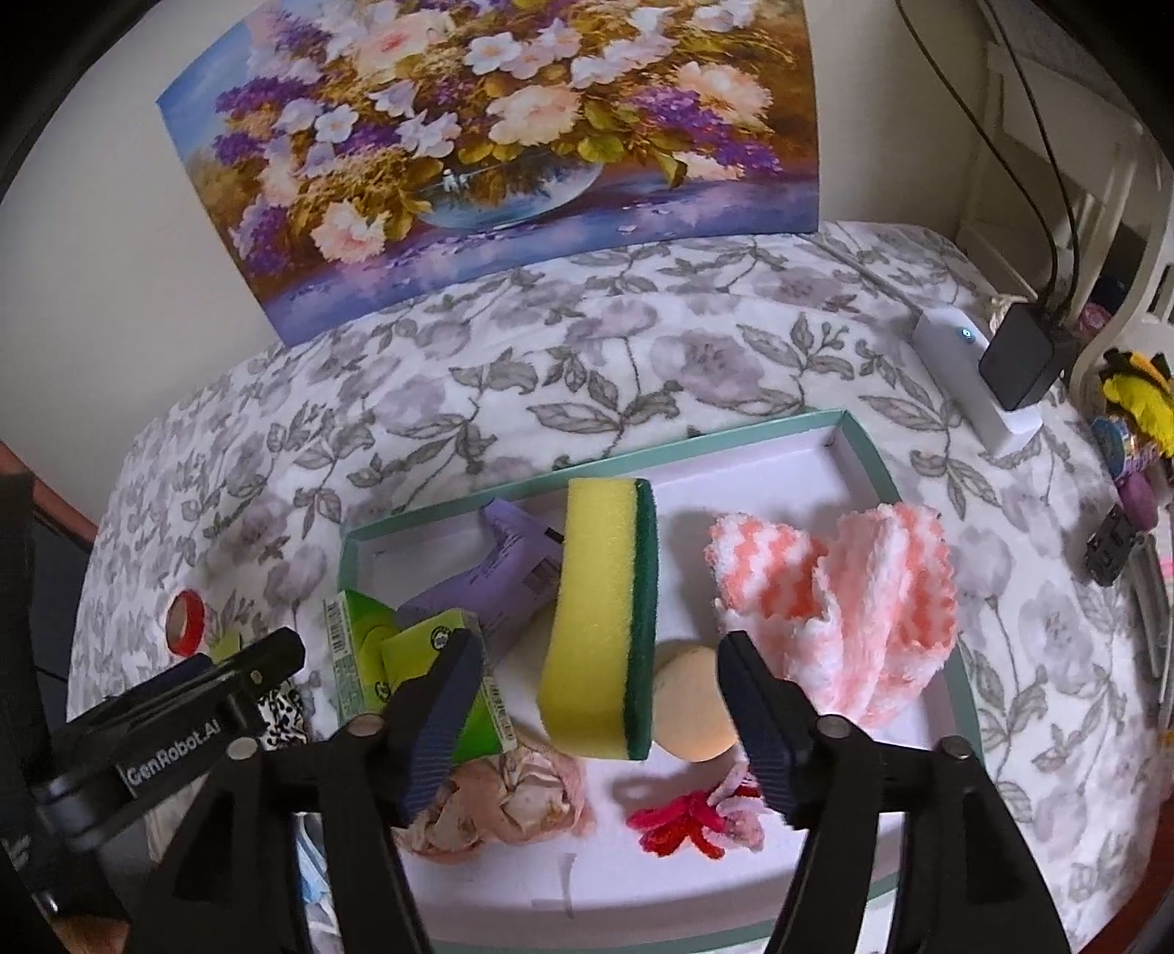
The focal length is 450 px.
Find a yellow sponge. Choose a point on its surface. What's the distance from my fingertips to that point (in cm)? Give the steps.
Where the fingertips would meet: at (598, 641), depth ~ 12.9 cm
Yellow sponge: at (596, 674), depth ~ 13.0 cm
Forward = object depth - fingertip depth = 13.0 - 12.9 = 0.1 cm
Right of the fingertips ~ 0.0 cm
Down from the fingertips ~ 1.1 cm
Total distance = sqrt(forward**2 + right**2 + down**2) = sqrt(0.1**2 + 0.0**2 + 1.1**2) = 1.1 cm
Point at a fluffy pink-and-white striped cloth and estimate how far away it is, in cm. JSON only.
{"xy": [853, 614], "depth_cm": 15.3}
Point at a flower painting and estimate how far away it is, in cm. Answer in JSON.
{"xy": [373, 200], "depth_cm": 30.3}
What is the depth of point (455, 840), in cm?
15.5
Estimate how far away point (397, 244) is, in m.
0.346
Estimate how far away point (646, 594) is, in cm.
14.6
